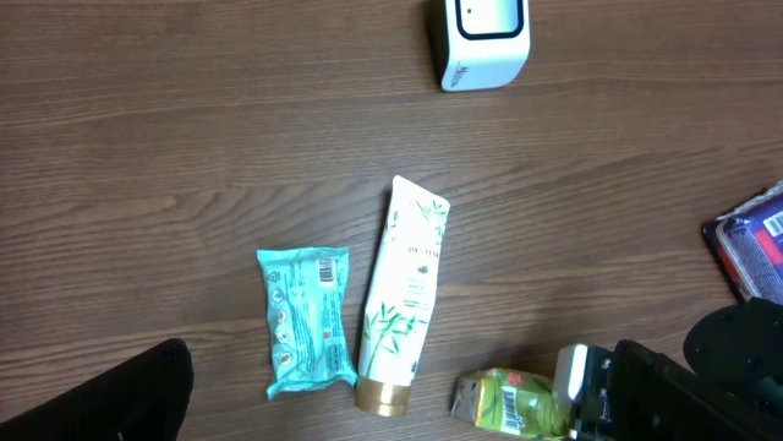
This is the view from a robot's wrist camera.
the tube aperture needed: 60 millimetres
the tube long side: 203 millimetres
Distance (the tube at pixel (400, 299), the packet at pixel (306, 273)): 90 millimetres
